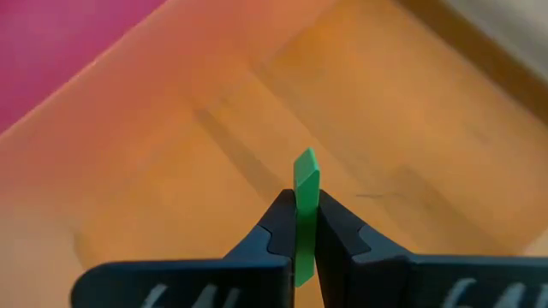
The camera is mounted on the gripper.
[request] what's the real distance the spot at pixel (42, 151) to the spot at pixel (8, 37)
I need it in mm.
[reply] 88 millimeters or so.
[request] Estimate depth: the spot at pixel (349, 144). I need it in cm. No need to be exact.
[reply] It's 15 centimeters away.
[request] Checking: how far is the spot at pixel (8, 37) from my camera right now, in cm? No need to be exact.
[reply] Roughly 19 centimeters from the viewpoint.
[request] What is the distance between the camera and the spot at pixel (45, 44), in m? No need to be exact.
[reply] Around 0.18 meters.
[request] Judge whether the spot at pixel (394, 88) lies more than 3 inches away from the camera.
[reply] yes
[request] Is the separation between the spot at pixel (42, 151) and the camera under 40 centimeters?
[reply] yes
